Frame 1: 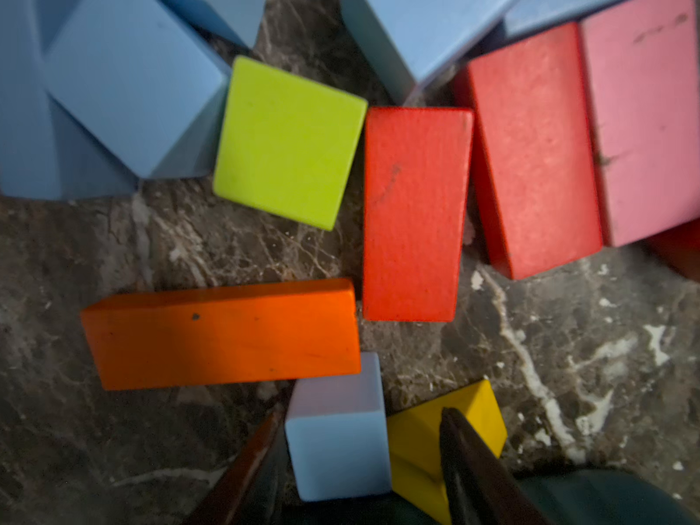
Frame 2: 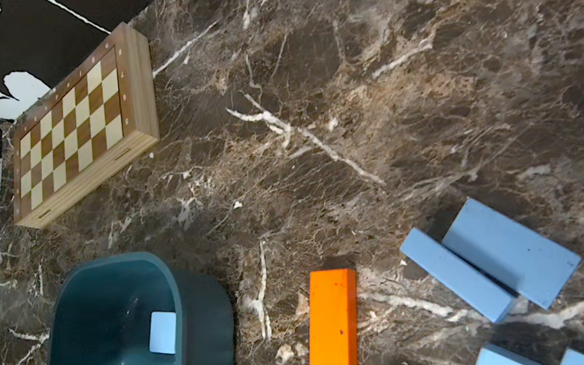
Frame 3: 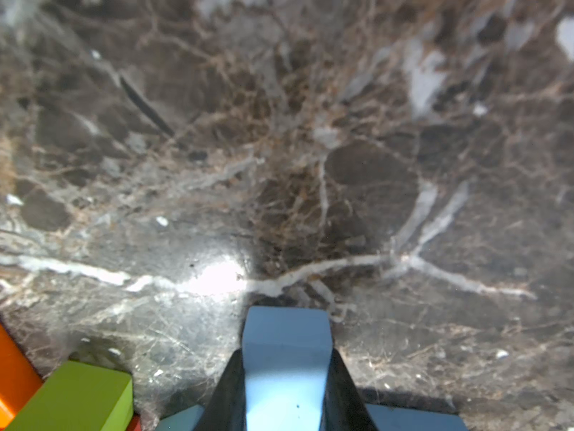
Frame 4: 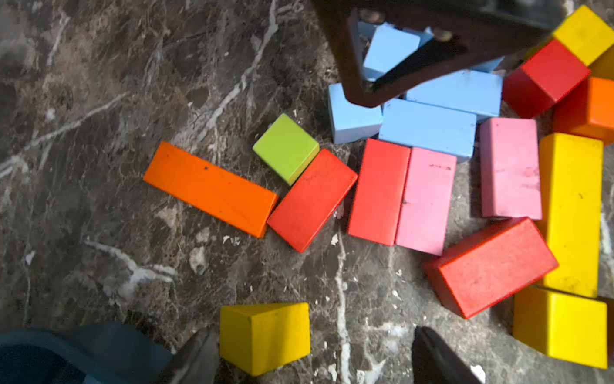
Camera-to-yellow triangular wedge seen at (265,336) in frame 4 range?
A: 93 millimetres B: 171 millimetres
B
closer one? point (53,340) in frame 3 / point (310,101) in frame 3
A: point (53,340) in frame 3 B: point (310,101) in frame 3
B
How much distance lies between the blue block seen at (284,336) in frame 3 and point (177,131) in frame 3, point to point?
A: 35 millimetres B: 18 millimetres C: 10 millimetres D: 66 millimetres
D
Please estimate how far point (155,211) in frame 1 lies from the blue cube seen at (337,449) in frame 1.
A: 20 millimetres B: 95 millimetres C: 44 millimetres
B
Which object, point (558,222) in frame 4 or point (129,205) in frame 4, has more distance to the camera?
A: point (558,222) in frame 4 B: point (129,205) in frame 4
B
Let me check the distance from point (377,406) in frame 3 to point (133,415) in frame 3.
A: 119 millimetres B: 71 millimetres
A
